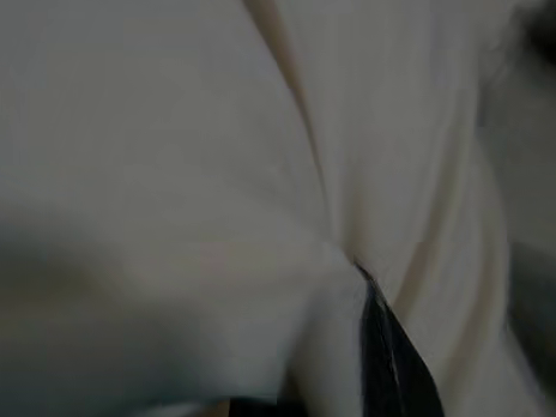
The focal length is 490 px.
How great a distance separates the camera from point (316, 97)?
0.101m

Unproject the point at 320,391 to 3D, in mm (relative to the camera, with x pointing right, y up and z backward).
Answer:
(6, -27, -71)

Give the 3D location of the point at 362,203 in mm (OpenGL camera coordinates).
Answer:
(19, 1, -109)

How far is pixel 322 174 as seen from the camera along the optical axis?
0.328ft

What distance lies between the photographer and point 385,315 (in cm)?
7.8

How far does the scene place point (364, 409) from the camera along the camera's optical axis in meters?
0.070

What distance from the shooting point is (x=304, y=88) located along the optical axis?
9.9 centimetres

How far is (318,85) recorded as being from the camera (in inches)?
3.99

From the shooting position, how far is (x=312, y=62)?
0.100 meters

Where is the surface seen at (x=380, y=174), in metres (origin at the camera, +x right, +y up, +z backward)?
(0.024, 0.008, -0.114)

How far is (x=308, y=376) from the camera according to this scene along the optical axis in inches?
2.82

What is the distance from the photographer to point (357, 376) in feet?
0.237
